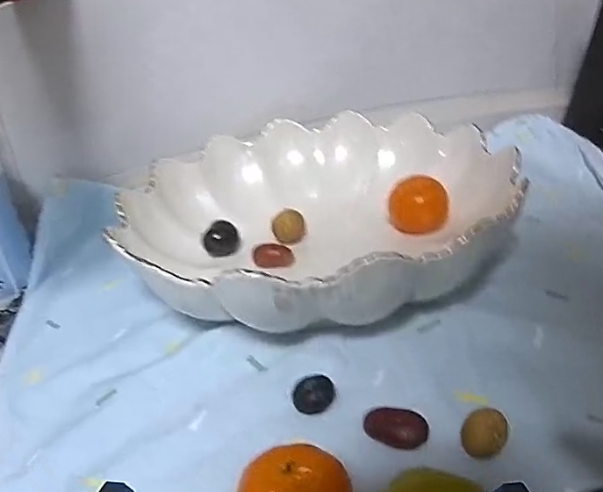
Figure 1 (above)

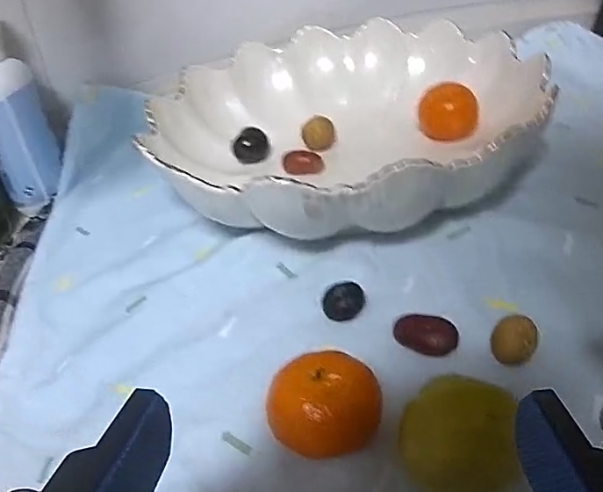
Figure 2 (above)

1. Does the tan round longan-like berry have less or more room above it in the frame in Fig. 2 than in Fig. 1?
less
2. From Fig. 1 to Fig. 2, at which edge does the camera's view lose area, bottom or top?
top
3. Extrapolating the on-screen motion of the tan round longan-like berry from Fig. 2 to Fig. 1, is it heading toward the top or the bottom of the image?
the bottom
